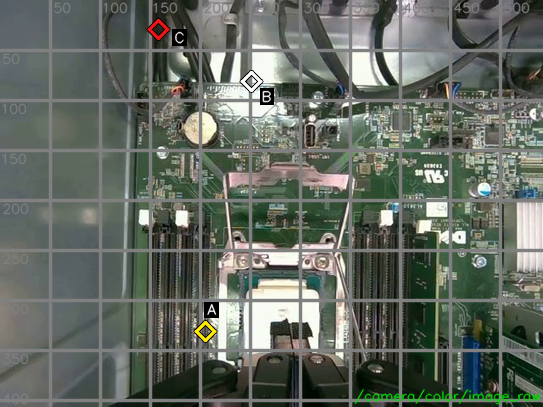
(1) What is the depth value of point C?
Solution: approx. 22.4 centimetres
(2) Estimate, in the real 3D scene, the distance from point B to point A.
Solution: approx. 16.2 centimetres
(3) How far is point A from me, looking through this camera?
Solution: approx. 20.3 centimetres
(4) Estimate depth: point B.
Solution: approx. 22.3 centimetres
